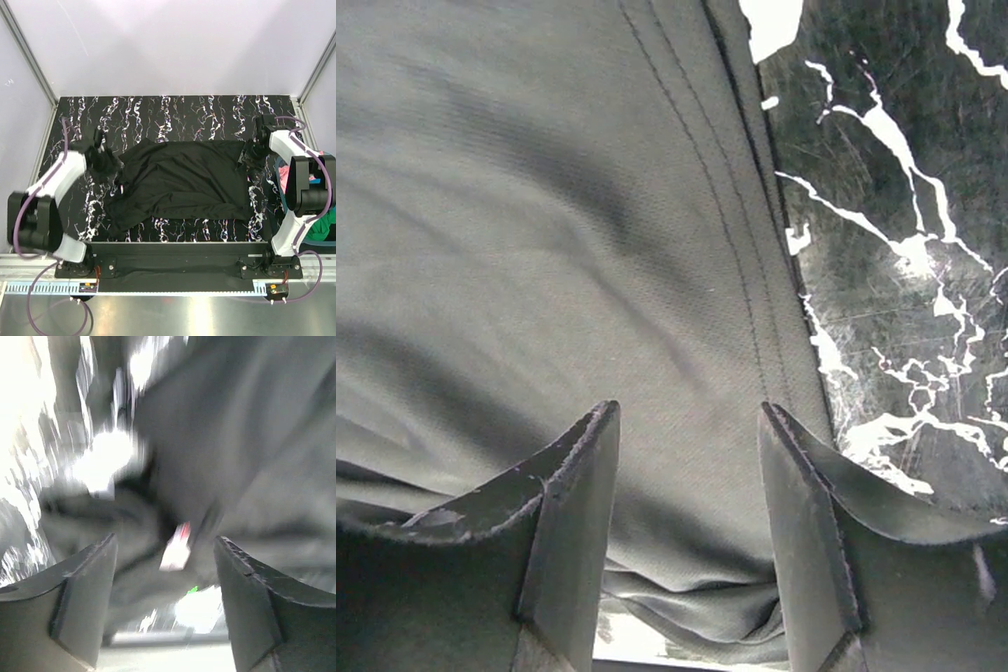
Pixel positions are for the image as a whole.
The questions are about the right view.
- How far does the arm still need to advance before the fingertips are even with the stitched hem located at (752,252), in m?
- 0.037 m
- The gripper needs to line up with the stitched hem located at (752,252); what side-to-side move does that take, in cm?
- Right 1.9 cm
